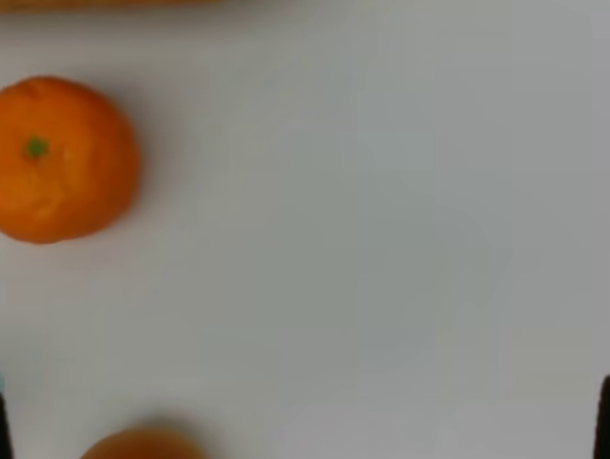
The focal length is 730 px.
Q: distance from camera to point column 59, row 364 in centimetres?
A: 33.7 cm
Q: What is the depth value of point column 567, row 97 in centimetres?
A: 36.3 cm
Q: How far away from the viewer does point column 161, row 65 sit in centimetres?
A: 36.1 cm
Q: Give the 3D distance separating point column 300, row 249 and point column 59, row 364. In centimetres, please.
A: 12.3 cm
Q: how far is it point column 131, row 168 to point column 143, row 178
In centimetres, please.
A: 3.1 cm
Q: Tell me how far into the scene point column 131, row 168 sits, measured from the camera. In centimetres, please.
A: 32.1 cm
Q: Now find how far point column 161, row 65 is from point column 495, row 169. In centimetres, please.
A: 16.9 cm
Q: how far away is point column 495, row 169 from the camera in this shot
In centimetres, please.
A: 35.6 cm
